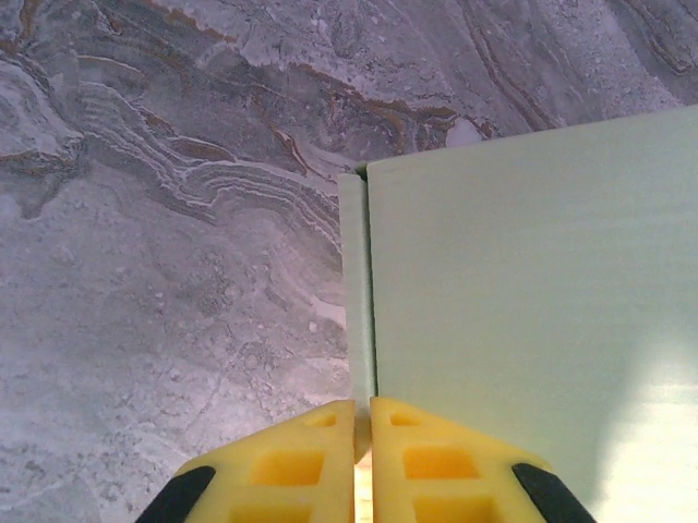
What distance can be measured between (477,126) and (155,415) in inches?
5.59

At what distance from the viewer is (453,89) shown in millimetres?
159

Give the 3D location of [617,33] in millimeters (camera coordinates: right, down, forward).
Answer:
(134, -116, 214)

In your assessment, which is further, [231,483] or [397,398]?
[397,398]

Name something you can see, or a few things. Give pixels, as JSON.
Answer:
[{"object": "paper box", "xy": [524, 283]}]

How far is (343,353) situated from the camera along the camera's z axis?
12.4cm

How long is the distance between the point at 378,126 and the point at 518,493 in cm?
11.5

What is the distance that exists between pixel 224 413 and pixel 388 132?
10.0 cm

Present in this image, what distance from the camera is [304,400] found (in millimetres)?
117

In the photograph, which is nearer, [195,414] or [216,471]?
[216,471]

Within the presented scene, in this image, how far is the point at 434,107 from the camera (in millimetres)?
154

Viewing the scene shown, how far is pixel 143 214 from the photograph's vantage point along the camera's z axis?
0.107 metres

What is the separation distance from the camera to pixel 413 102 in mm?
150

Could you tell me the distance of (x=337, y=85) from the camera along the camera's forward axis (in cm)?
13.7

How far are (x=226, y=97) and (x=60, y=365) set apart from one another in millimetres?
80

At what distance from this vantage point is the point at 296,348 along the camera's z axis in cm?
11.8

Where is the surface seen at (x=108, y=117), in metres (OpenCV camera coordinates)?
(-0.062, -0.036, 0.106)

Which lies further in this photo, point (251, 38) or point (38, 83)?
point (251, 38)
